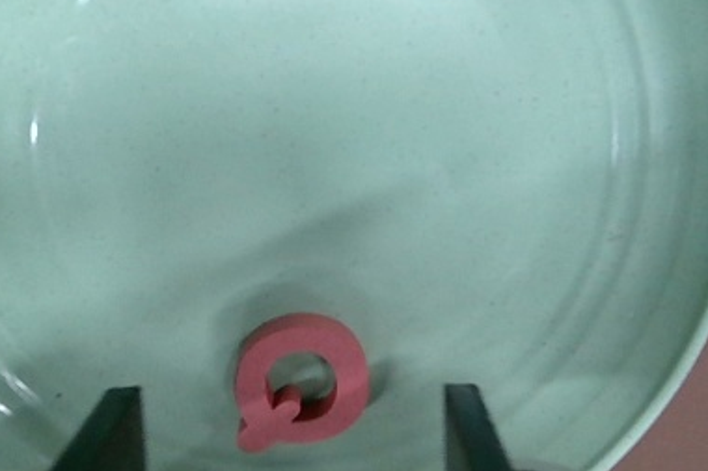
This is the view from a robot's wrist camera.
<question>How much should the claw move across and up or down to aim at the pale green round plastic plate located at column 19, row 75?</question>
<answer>left by 6.1cm, up by 7.7cm</answer>
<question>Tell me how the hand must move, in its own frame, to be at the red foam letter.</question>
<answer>right by 0.1cm, up by 0.1cm, forward by 1.5cm</answer>
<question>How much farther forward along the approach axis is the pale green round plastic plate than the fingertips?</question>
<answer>0.8cm</answer>
